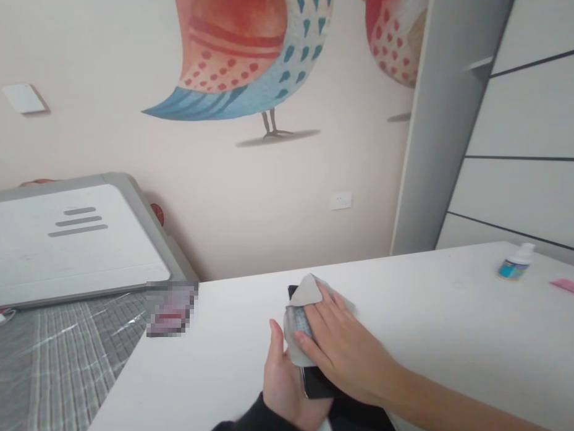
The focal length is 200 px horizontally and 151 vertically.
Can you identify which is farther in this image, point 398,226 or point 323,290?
point 398,226

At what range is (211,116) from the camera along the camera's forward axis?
0.631 metres

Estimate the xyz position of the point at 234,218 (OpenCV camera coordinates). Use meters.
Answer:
(-0.232, 0.018, 0.831)

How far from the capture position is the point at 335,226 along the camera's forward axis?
3.128 feet

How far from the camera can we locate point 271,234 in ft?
2.994

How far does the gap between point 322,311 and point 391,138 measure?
2.699ft

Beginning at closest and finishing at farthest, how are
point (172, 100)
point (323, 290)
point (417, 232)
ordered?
point (323, 290)
point (172, 100)
point (417, 232)

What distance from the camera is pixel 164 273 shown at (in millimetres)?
685

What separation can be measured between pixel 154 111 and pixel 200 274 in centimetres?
89.2

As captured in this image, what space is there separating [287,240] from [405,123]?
28.85 inches

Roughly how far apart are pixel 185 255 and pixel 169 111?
2.426ft

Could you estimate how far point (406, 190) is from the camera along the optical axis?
0.876 metres

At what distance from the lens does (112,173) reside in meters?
0.545

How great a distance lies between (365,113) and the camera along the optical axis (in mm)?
729

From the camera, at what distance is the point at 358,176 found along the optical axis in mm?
854

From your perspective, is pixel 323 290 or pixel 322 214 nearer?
pixel 323 290

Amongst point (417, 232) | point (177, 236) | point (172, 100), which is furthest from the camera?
point (417, 232)

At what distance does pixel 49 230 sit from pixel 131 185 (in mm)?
374

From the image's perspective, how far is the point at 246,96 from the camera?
0.629 metres

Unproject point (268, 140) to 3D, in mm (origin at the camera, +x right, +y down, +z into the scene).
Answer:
(-70, -350, 707)

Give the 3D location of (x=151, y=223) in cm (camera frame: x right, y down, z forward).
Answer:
(-47.7, 3.7, 62.7)

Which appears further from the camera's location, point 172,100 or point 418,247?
point 418,247

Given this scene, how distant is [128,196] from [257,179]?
1.491 ft
